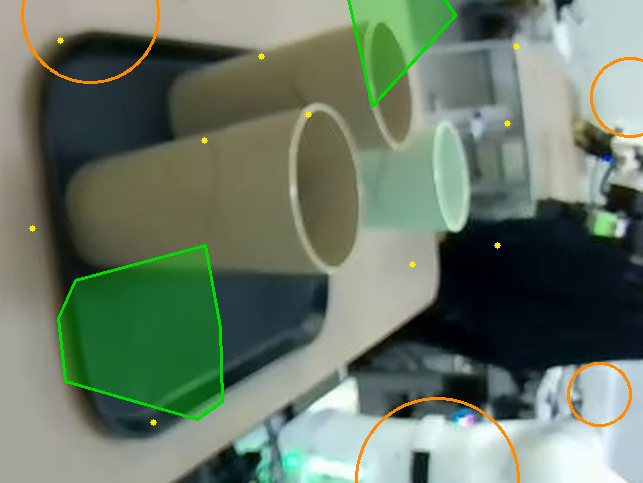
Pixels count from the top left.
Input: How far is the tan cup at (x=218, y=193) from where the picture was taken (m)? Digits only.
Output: 0.370
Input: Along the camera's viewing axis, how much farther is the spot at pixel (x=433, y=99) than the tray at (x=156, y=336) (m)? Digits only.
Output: 3.765
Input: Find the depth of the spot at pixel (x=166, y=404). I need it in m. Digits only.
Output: 0.497
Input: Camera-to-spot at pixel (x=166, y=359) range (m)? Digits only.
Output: 0.504
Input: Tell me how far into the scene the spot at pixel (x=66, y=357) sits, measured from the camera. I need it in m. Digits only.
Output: 0.419
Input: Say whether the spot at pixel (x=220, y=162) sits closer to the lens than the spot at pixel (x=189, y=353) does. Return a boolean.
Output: True
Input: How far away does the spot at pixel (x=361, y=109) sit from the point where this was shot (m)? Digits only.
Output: 0.458
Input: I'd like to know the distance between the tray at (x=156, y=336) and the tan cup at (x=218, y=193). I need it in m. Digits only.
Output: 0.165
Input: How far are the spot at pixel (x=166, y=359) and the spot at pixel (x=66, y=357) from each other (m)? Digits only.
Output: 0.096
